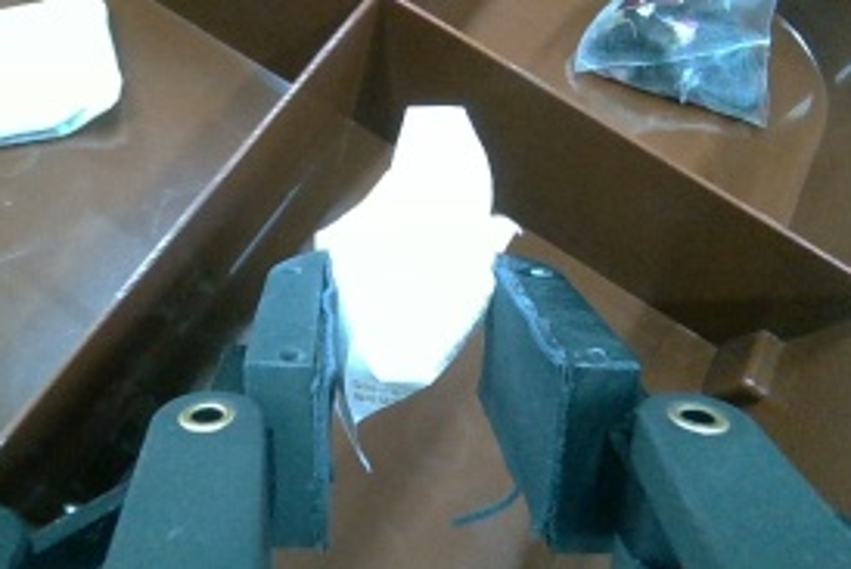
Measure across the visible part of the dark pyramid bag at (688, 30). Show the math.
Actual size: about 4.8 cm
Edge pixels: (596, 20), (772, 39)
Apparent size = sqrt((772 - 596)^2 + (39 - 20)^2) = 177 px
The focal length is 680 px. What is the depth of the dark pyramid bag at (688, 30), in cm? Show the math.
Distance = focal length * actual size / apparent size = 680 * 4.8 / 177 = 18.4 cm
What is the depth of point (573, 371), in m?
0.072
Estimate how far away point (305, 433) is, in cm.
7.4
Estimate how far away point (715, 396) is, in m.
0.165
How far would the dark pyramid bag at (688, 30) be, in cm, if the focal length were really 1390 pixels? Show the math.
Distance = focal length * actual size / apparent size = 1390 * 4.8 / 177 = 37.7 cm
